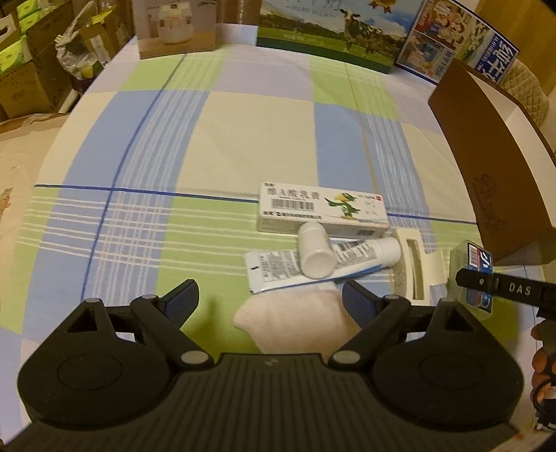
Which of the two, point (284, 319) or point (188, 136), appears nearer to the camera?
point (284, 319)

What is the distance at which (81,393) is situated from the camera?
3.7cm

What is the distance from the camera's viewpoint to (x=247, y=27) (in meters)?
0.440

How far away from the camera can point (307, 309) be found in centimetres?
18.9

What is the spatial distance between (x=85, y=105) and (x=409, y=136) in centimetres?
49.3

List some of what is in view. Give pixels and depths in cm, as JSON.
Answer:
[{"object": "white appliance", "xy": [173, 27], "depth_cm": 30.7}, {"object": "meadow", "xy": [330, 31], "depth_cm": 36.2}, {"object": "checked cloth", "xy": [243, 138], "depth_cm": 28.6}]

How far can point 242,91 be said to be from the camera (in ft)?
1.071

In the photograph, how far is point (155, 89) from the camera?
1.014 feet

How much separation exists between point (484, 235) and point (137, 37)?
1.989ft

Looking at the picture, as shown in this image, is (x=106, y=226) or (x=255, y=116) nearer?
(x=106, y=226)

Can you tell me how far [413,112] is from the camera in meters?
0.378

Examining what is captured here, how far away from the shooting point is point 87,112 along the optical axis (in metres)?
0.276

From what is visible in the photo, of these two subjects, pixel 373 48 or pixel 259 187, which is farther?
pixel 373 48

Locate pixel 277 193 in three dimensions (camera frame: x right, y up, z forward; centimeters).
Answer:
(0.5, 2.5, 23.2)

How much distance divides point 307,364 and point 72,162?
0.327 m

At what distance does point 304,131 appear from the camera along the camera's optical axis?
0.306 meters

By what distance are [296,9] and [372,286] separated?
432 mm

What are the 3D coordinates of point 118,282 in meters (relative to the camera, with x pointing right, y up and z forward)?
(-0.134, -0.054, 0.193)
